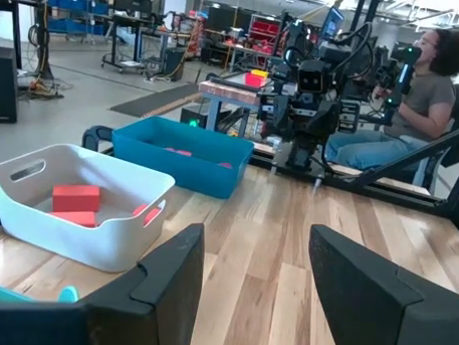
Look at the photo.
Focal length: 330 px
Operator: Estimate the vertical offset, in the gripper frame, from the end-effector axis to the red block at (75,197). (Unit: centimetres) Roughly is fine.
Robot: down by 12
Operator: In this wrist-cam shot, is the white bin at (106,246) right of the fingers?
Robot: no
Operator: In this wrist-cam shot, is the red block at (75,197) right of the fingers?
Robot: no
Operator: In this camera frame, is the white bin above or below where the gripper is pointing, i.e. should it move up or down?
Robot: down
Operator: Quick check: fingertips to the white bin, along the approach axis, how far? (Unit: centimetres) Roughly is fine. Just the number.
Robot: 22
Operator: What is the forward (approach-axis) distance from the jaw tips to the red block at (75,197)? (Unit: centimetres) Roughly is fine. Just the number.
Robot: 32
